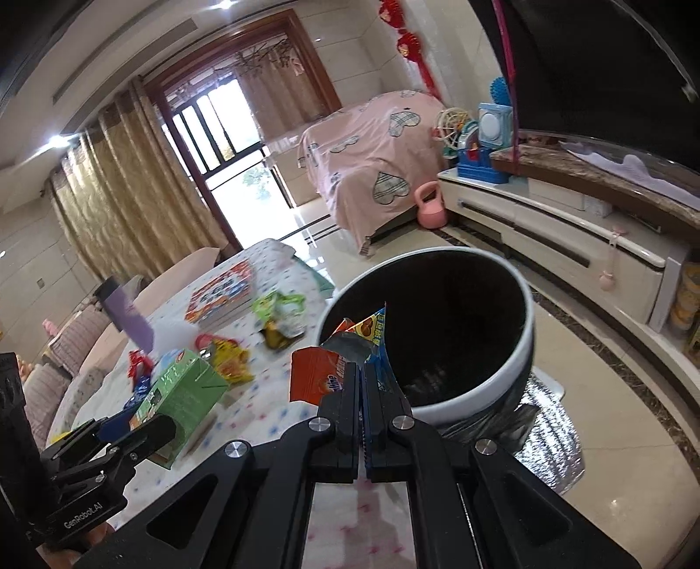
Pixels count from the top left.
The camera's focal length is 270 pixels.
**Question:** how far away is pixel column 260, row 99 from the camera in this shot
Use cm. Tell me briefly.
**Answer:** It's 254.6 centimetres away.

**Question:** Which is closer: pixel column 288, row 248, pixel column 453, row 328? Tell me briefly.
**Answer:** pixel column 453, row 328

**Question:** Which of the two, pixel column 432, row 150 or pixel column 299, row 475, is further from the camera? Tell me briefly.
**Answer:** Farther: pixel column 432, row 150

**Question:** Which object, pixel column 459, row 167 or pixel column 301, row 301, has more distance to the camera? Tell me briefly.
**Answer:** That would be pixel column 459, row 167.

